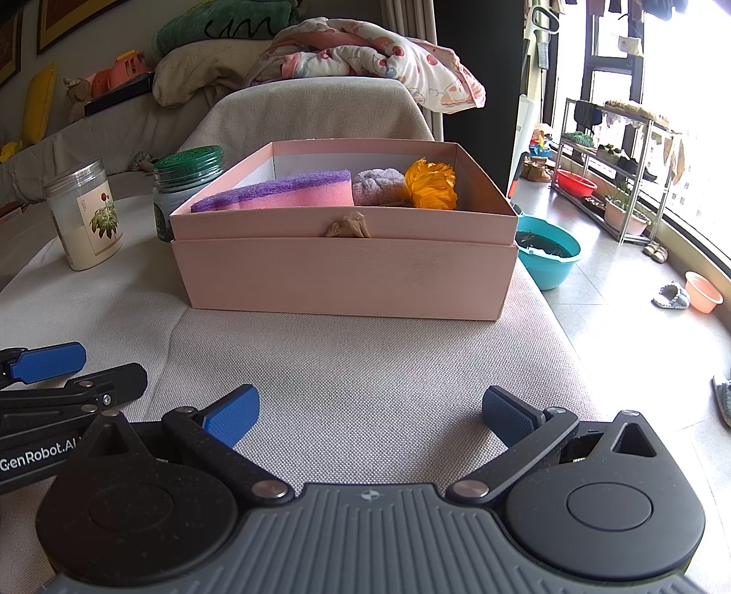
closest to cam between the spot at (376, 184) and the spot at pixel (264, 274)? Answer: The spot at pixel (264, 274).
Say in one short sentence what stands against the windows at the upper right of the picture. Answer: It is a metal rack with shelves.
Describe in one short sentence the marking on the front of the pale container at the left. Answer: It has a label with a picture of a leafy plant.
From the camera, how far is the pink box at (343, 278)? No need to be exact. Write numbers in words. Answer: Nineteen centimetres.
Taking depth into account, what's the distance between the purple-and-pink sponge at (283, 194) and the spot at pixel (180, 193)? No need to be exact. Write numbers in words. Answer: Eleven centimetres.
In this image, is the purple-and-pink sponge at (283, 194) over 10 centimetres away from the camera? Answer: Yes.
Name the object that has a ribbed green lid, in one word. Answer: Jar
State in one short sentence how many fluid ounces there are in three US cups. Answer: There are 24 US fluid ounces in three US cups.
